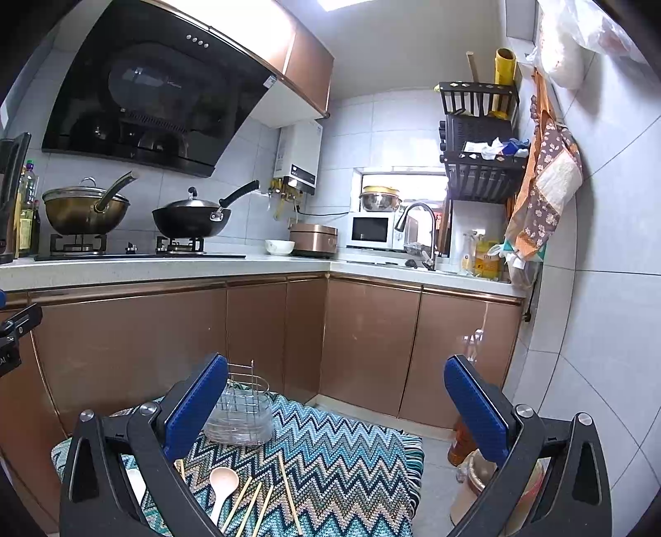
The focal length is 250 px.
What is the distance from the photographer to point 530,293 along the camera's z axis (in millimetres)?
733

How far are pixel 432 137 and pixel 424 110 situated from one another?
0.802ft

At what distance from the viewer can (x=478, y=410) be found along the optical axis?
7.8 centimetres

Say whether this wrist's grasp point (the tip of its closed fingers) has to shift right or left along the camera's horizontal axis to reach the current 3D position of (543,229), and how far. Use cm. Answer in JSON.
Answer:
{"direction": "right", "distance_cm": 62.5}

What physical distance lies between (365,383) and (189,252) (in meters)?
0.97

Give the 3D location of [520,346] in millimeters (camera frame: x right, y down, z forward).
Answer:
(715, 252, 776)

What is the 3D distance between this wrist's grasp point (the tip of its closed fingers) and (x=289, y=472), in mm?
389

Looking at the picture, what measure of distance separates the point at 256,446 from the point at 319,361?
852 mm

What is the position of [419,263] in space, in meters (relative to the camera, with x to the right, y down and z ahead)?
(0.514, -0.112, 1.517)

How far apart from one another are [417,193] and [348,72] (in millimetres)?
1043

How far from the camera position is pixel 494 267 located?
1.26 meters

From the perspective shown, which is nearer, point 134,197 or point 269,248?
point 134,197

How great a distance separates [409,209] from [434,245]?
0.837ft

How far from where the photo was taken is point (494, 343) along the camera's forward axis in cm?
89.0

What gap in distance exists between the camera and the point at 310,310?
112.2cm

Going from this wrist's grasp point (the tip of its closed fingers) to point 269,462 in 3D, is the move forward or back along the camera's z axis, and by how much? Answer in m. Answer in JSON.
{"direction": "forward", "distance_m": 0.243}

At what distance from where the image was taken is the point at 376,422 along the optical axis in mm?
1147

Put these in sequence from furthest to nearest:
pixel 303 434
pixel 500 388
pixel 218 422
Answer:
1. pixel 500 388
2. pixel 303 434
3. pixel 218 422

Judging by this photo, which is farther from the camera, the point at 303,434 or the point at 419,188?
the point at 419,188

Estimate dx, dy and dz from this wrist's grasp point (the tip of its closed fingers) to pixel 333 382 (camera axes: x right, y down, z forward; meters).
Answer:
(-0.015, 0.488, 1.126)

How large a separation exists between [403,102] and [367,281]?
1.44 metres

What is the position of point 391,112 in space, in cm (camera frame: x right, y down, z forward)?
(41.5, -126.5, 156.9)

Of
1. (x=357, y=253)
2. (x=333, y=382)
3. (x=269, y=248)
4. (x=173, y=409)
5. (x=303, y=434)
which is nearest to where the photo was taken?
(x=173, y=409)

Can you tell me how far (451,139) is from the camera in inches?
38.89

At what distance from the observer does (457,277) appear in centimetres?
95.2

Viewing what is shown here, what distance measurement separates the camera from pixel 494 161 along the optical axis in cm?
81.0

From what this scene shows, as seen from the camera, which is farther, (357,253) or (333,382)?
(357,253)
